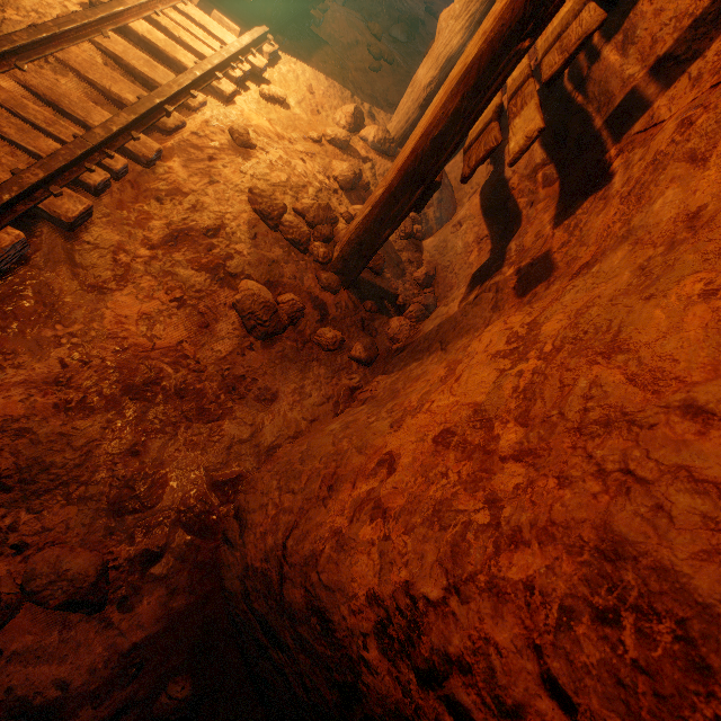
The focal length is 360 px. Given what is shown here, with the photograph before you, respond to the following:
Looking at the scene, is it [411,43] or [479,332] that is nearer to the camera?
[479,332]

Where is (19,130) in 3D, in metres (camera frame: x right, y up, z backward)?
(-2.00, 1.35, -2.12)

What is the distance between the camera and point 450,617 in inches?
31.7

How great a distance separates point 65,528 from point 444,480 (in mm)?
1566

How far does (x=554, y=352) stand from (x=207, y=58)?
3.81 metres

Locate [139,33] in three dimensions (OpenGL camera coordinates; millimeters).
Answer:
(-1843, 2725, -3002)

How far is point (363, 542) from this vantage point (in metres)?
1.13

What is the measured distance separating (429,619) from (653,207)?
4.95ft

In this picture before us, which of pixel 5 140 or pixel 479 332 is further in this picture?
pixel 5 140

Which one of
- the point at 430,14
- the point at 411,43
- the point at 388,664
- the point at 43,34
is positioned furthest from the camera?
the point at 430,14

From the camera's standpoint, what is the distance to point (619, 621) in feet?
1.86

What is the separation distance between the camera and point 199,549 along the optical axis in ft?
5.28

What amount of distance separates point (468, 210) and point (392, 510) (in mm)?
3091

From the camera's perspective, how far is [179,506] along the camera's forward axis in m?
1.67

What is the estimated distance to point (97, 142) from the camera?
7.34 feet

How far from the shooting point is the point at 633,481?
698mm

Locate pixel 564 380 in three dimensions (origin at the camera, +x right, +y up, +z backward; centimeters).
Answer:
(61, -6, -107)

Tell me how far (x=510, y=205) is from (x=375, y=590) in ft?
9.36

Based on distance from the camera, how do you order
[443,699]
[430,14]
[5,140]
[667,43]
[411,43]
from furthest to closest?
[430,14], [411,43], [5,140], [667,43], [443,699]

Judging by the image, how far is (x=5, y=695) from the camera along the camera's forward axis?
127 centimetres

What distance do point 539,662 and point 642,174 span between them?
172 cm

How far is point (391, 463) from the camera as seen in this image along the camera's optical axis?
4.38ft

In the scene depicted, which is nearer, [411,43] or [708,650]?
[708,650]
